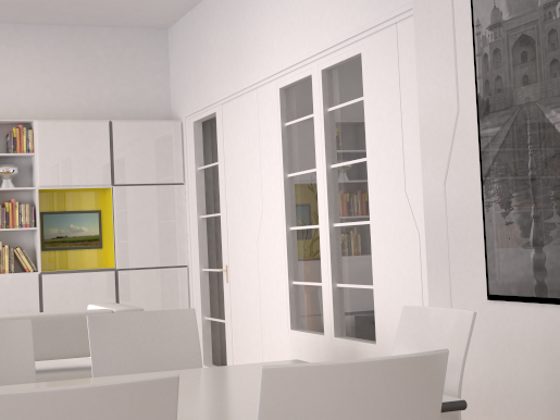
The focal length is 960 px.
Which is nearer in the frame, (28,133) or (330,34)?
(330,34)

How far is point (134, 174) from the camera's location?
31.2 ft

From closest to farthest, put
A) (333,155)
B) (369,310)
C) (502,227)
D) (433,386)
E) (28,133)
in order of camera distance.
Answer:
(433,386), (502,227), (369,310), (333,155), (28,133)

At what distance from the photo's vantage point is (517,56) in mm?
4368

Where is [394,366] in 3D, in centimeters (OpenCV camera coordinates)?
(26, 35, 220)

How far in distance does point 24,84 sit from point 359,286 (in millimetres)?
4766

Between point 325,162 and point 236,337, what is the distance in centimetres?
239

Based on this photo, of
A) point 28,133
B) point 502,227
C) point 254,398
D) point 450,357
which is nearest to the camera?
point 254,398

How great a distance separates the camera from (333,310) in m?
6.63

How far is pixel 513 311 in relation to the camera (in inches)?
176

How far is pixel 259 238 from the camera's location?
7.87m

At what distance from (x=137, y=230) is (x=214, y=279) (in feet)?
2.97

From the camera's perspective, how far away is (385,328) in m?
5.95

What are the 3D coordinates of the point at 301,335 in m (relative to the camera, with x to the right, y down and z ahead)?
(0.16, 0.93, 7.13)

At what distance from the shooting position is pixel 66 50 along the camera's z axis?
9.71m

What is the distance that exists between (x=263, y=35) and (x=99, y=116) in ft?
9.17

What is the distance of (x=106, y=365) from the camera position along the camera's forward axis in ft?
13.0

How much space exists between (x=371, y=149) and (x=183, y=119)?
4.03 metres

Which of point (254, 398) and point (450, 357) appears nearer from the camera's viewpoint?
point (254, 398)

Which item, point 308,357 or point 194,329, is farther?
point 308,357

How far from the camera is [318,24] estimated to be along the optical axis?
6704 millimetres

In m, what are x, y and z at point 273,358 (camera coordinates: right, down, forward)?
(-0.05, 1.18, 7.66)

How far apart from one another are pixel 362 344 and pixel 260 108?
2368 mm
